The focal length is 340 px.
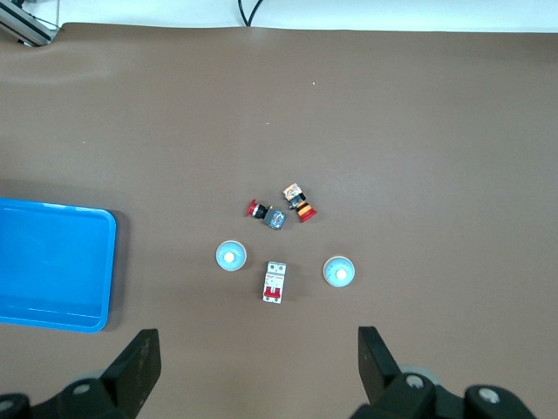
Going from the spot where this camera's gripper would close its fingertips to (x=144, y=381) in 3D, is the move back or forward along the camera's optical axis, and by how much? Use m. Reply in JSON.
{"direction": "back", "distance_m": 0.032}

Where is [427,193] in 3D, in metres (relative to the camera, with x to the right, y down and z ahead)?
(0.306, -0.036, 0.700)

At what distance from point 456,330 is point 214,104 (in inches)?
27.45

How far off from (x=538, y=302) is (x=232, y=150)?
710 mm

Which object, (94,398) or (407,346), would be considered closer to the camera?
(94,398)

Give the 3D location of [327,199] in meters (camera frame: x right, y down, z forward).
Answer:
(0.098, -0.024, 0.711)

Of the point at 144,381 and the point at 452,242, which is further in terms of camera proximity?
the point at 452,242

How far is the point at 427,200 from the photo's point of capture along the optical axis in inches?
27.56

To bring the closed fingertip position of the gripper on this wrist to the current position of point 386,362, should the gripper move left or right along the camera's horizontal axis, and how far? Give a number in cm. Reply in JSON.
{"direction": "right", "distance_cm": 4.8}

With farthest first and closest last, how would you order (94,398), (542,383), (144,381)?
1. (542,383)
2. (144,381)
3. (94,398)

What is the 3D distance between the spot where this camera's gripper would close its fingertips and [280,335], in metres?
0.590

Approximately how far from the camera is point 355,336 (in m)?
0.709

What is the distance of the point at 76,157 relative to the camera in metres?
0.738

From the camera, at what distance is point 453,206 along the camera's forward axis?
27.45 inches

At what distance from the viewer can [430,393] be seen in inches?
3.90

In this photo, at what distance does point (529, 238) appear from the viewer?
2.262 feet

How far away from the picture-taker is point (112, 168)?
2.409 ft

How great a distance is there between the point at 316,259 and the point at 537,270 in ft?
1.496

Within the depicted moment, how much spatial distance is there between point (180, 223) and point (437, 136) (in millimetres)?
571

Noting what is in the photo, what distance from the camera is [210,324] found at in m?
0.724

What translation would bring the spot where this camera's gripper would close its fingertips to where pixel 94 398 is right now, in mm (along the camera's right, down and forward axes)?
(-44, -4, -65)

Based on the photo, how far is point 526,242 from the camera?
69.0 cm

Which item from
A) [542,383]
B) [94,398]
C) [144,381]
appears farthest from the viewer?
[542,383]

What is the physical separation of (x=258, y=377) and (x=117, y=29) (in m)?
0.818

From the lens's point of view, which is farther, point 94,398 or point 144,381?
point 144,381

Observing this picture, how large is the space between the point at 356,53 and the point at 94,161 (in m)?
0.611

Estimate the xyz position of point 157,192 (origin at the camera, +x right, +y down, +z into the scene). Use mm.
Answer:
(-267, -39, 729)
